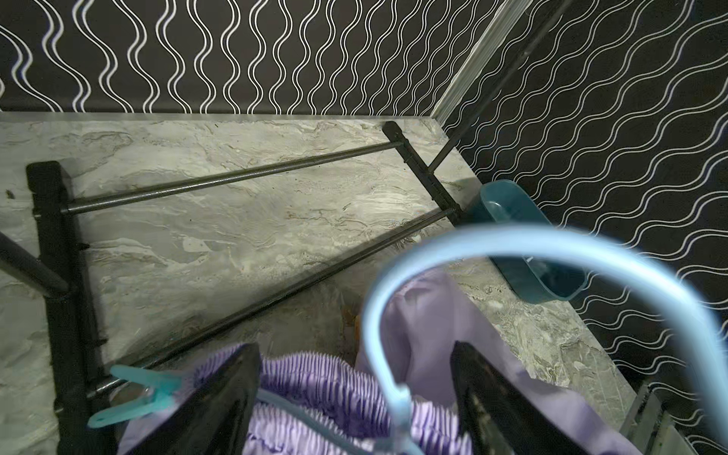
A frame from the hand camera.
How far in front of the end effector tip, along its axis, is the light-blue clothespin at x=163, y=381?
Depth-wise, along the approach, the light-blue clothespin at x=163, y=381 lies in front of the fingers by 0.050 m.
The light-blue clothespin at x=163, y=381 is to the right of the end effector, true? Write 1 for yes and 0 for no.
0
